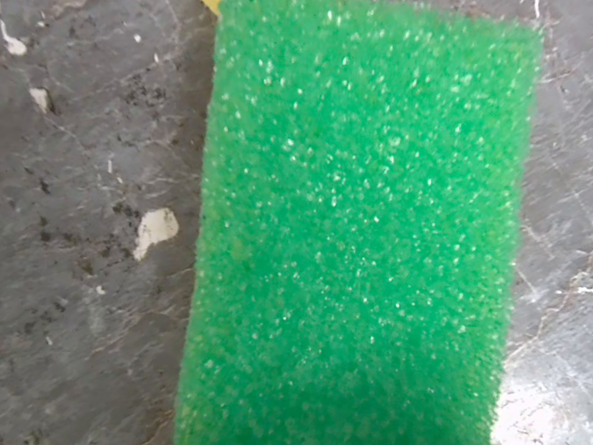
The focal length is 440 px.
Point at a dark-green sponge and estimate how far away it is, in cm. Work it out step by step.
Location: (369, 107)
Opposite edges: (196, 276), (509, 311)
Size in the image = √((509 − 196)² + (311 − 276)²) = 315 px
Physical size ≈ 6.6 cm
Depth = focal length × physical size / size in the image = 440 × 6.6 / 315 = 9.2 cm
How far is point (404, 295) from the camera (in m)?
0.092
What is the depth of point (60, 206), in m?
0.104
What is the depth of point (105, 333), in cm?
10.5
